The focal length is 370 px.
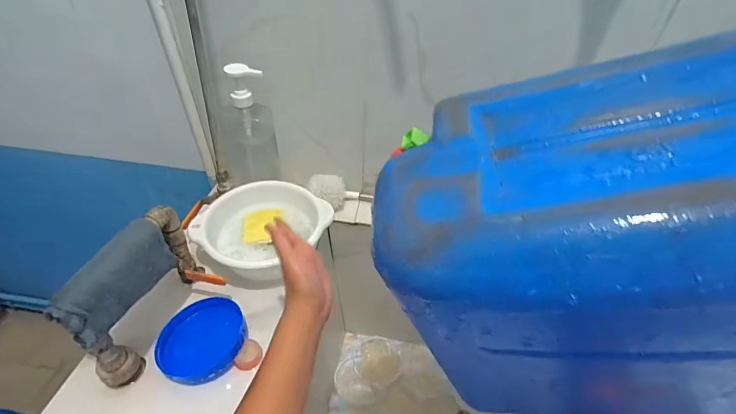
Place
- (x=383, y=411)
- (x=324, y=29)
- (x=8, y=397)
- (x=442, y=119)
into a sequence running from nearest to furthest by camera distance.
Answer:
(x=442, y=119)
(x=324, y=29)
(x=383, y=411)
(x=8, y=397)

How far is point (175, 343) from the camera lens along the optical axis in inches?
20.89

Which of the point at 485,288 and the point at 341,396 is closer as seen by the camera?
the point at 485,288

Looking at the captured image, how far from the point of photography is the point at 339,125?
70.8cm

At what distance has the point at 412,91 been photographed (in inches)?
24.76

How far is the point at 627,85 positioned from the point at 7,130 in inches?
51.50

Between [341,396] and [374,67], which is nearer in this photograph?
[374,67]

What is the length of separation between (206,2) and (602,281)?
694mm

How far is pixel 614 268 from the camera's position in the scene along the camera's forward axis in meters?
0.18

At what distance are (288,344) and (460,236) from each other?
244 millimetres

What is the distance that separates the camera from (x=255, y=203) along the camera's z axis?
679 millimetres

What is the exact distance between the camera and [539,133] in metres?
0.23

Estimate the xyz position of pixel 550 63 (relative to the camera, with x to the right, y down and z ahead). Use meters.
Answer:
(0.282, -0.222, 0.566)

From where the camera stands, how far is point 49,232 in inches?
47.87

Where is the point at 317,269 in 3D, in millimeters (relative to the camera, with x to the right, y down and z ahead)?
(-60, 74, 433)

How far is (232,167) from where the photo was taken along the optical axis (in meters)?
0.72

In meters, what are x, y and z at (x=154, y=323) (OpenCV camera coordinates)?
(-0.371, 0.202, 0.635)

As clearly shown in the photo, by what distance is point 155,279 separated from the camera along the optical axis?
486mm

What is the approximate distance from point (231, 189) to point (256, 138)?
0.349 feet

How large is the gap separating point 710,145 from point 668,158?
1.9cm

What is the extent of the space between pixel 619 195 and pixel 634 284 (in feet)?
0.14

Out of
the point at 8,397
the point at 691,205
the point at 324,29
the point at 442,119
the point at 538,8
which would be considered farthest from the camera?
the point at 8,397

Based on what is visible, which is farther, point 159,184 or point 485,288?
point 159,184
